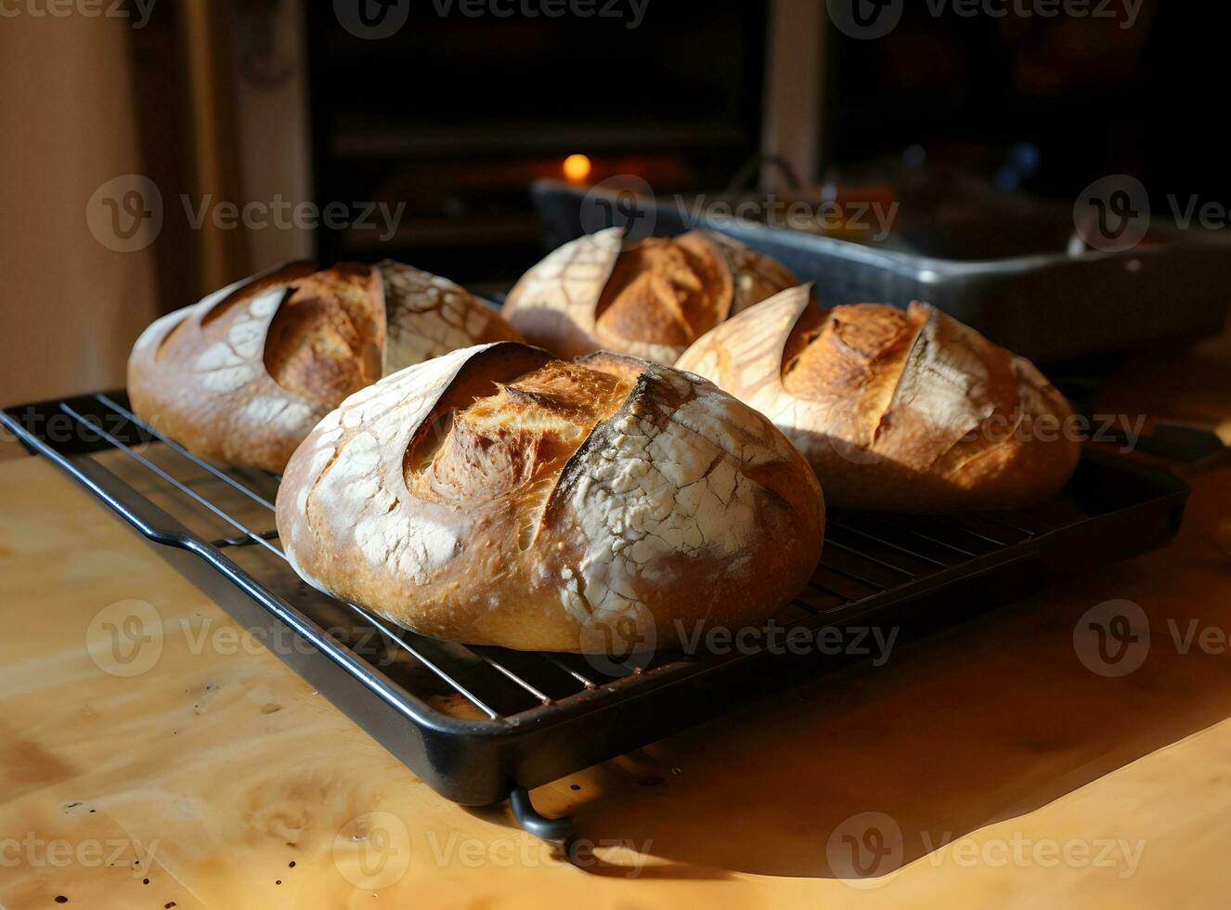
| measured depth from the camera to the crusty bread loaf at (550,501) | 70.0 centimeters |
